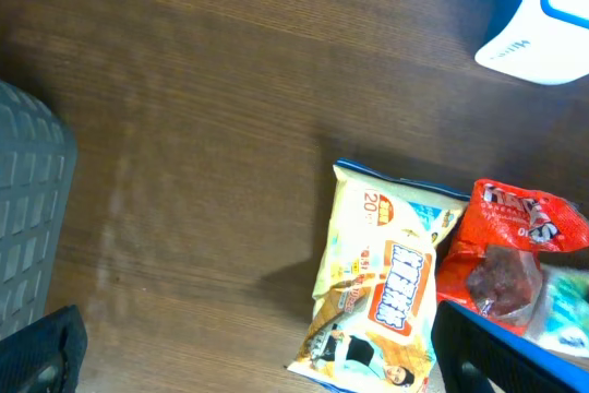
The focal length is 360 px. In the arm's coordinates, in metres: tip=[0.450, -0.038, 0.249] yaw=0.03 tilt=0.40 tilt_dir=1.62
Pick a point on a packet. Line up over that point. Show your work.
Packet: at (365, 350)
Where the gripper would land: (263, 216)
Gap right in the picture: about 0.093 m
Gap up in the picture: about -0.114 m
Picture right, in the arm's axes = (cos(yaw), sin(yaw)) = (cos(0.03), sin(0.03)) = (1.000, 0.030)
Picture up, in the arm's axes = (-sin(yaw), cos(yaw)) = (-0.030, 1.000)
Move = gap right * picture right + gap up * picture up = 0.093 * (1.000, 0.030) + (-0.114) * (-0.030, 1.000) = (0.096, -0.111) m
Target = tip + move = (0.450, -0.038) + (0.096, -0.111) = (0.546, -0.149) m
Length of the move = sqrt(0.096^2 + (-0.111)^2) = 0.147 m
Lined up already (within 0.02 m)? 0.147 >= 0.02, so no
